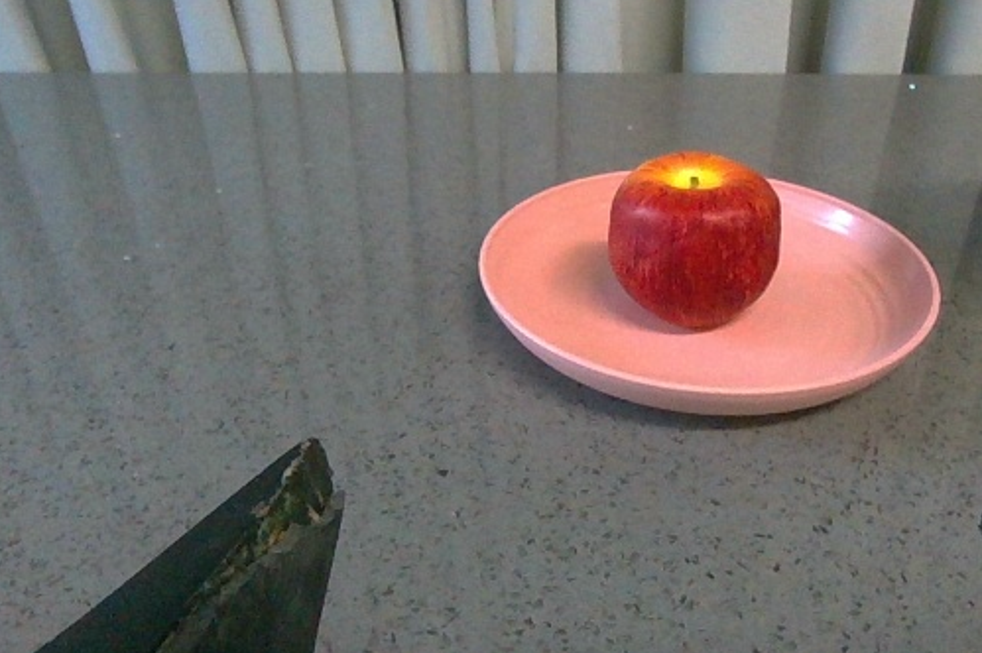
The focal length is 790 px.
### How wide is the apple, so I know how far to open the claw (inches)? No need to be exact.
3 inches

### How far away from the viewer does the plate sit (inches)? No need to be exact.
13 inches

